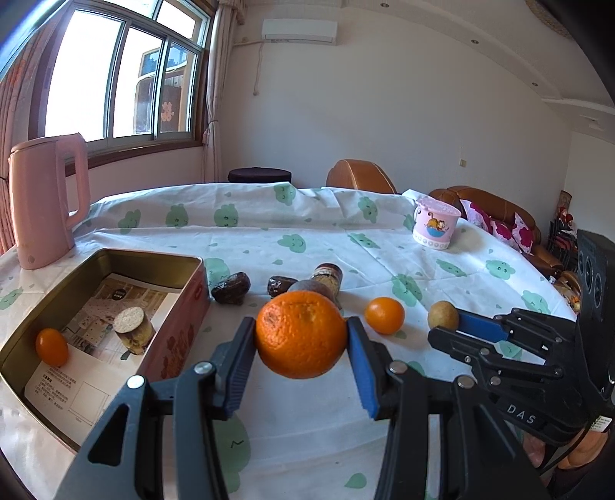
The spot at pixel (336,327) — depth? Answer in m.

Close to 0.106 m.

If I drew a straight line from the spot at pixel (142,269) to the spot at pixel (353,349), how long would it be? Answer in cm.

I'd say 23.4 cm.

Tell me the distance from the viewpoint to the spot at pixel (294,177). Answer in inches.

That's 96.4 in.

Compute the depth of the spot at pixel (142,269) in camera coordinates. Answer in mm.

It's about 218 mm away.

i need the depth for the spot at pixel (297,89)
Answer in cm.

198.0 cm or so.

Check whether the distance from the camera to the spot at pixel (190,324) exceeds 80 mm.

Yes

